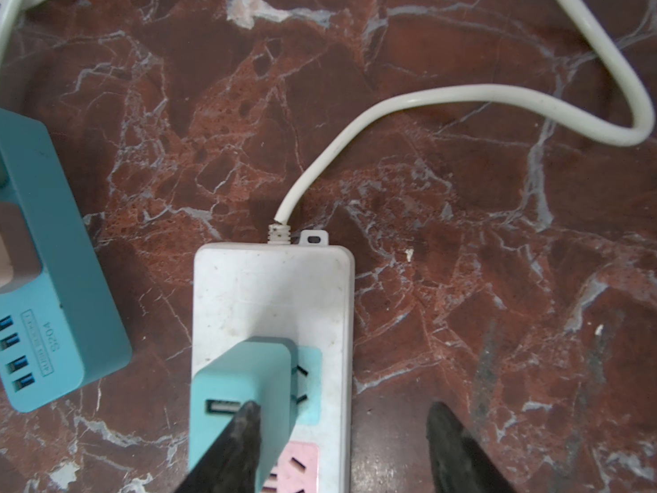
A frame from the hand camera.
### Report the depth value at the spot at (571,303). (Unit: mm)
I'd say 153 mm.

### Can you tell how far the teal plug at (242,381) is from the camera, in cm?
About 10.2 cm from the camera.

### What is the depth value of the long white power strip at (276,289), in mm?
I'd say 146 mm.

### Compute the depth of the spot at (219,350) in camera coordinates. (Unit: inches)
Roughly 5.9 in.

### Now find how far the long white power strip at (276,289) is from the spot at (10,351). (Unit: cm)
My estimate is 15.3 cm.

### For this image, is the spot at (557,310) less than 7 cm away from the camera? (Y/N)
N

